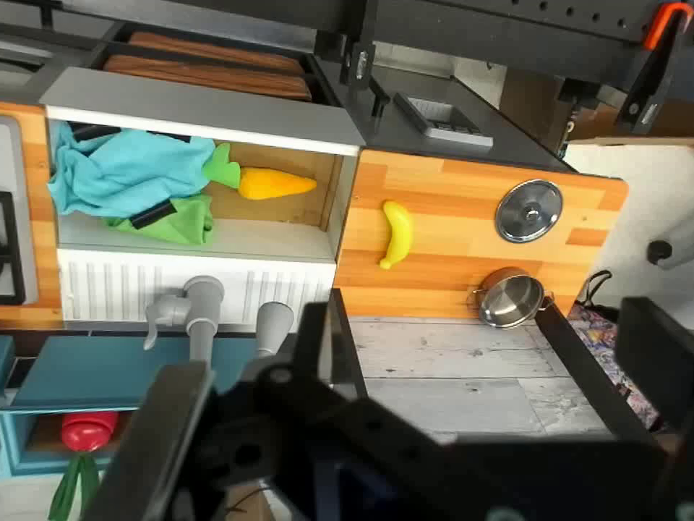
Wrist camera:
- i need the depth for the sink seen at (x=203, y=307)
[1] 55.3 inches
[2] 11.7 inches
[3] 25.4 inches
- [3] 25.4 inches
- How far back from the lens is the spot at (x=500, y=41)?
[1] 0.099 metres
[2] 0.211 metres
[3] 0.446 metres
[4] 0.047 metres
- [3] 0.446 metres
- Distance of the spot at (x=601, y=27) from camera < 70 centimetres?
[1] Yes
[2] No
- [1] Yes
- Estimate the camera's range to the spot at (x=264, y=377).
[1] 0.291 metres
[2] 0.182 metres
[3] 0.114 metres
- [3] 0.114 metres
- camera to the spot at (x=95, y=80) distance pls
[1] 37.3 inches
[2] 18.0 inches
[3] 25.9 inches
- [3] 25.9 inches
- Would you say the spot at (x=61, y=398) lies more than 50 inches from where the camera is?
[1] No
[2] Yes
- [1] No
